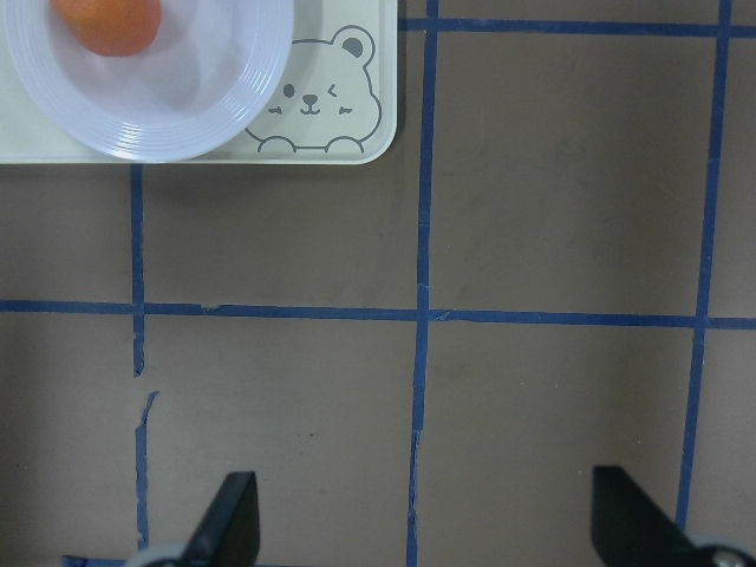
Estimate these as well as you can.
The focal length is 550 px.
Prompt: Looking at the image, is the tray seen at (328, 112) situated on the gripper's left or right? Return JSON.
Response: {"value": "left"}

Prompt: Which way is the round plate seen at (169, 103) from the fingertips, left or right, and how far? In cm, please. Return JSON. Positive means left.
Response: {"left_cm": 18.7}

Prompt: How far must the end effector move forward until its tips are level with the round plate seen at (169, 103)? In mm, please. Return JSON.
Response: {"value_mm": 309}

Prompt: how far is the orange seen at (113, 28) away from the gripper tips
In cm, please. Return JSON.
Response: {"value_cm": 39.3}

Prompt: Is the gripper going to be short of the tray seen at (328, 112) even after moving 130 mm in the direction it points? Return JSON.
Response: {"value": true}

